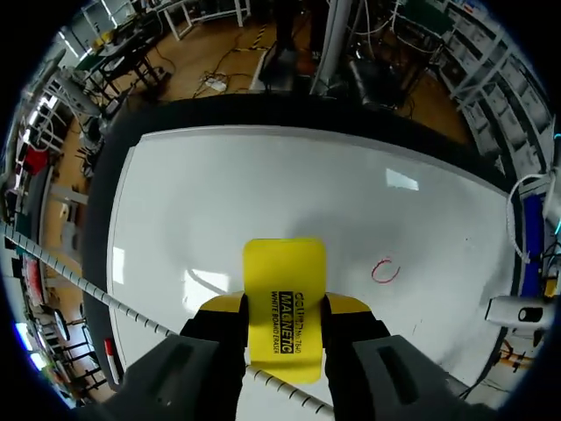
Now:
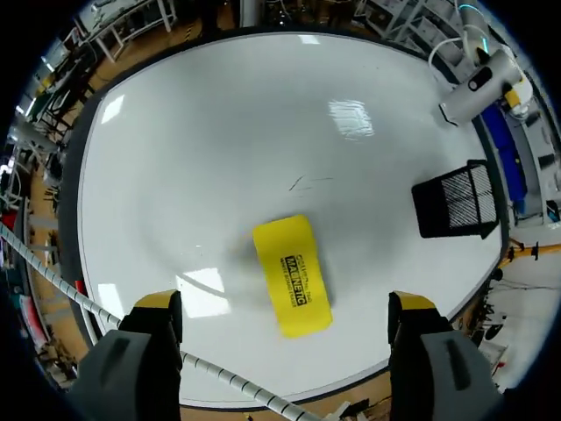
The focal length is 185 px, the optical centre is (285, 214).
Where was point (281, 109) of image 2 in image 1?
hidden
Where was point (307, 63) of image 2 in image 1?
[410, 241]
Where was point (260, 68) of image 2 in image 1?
[358, 242]
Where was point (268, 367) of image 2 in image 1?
out of view
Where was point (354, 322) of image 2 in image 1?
out of view
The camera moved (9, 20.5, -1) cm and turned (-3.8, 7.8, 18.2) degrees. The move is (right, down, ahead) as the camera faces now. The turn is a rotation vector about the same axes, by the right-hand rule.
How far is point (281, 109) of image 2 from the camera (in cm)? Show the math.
Same point in image 1: hidden, so can't triangulate
Depth ≈ 19.6 cm
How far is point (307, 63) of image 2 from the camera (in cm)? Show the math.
Same point in image 1: (410, 241)
Lens distortion: too large to triangulate
Depth ≈ 21.1 cm
